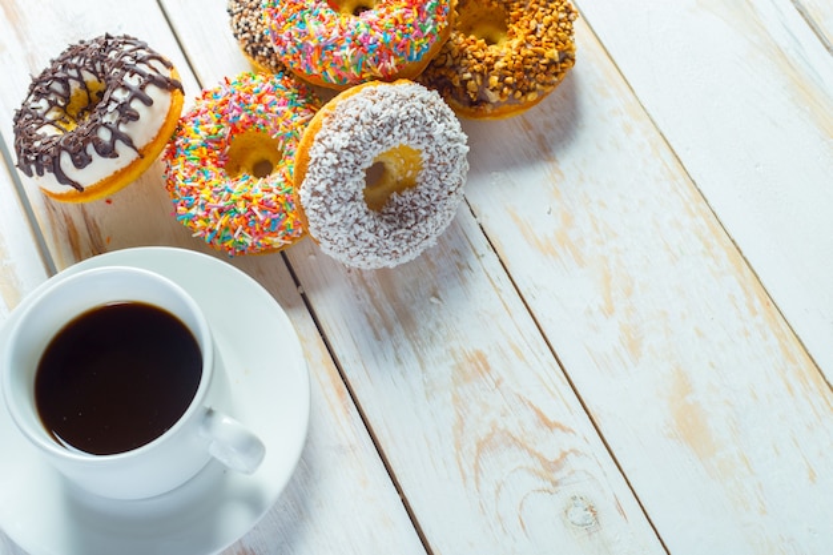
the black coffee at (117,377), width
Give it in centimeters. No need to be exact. around 7 cm
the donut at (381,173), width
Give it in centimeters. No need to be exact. around 9 cm
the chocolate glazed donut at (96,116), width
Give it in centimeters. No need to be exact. around 8 cm
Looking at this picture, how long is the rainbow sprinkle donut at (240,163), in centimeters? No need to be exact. around 8 cm
